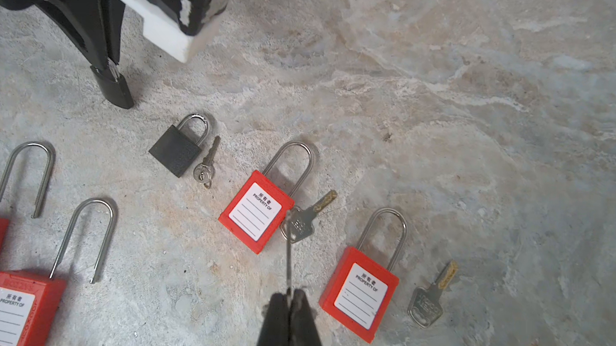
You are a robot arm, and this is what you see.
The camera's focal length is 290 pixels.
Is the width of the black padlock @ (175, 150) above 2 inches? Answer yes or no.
no
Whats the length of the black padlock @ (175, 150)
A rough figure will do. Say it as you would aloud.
two inches
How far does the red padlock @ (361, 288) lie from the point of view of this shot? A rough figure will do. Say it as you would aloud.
eight inches
